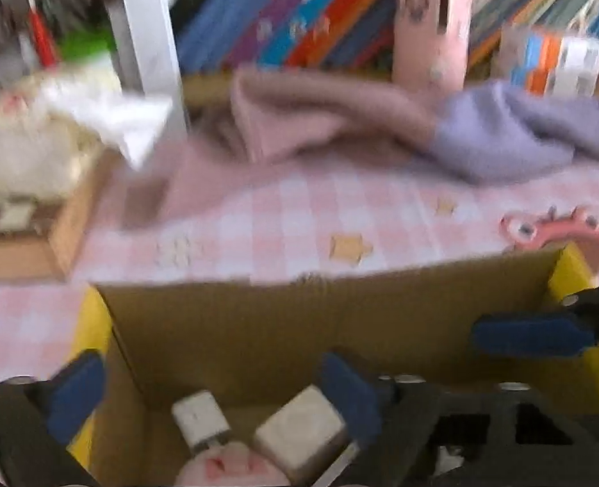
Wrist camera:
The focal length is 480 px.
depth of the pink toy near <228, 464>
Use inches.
7.7 inches

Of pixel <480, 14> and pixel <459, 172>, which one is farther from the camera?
pixel <480, 14>

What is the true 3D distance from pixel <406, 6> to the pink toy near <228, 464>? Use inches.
17.7 inches

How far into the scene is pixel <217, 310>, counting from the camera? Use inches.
8.4 inches

